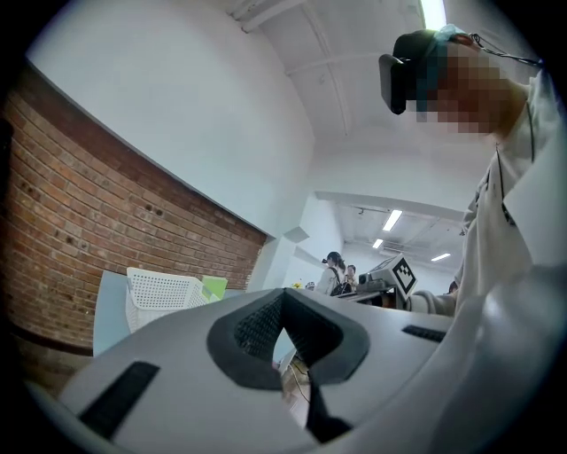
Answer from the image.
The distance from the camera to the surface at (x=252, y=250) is 1.38 m.
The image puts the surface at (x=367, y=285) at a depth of 0.22 m.
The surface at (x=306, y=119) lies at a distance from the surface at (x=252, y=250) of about 1.88 m.
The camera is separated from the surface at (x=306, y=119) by 1.58 m.
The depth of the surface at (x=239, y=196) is 0.98 m.
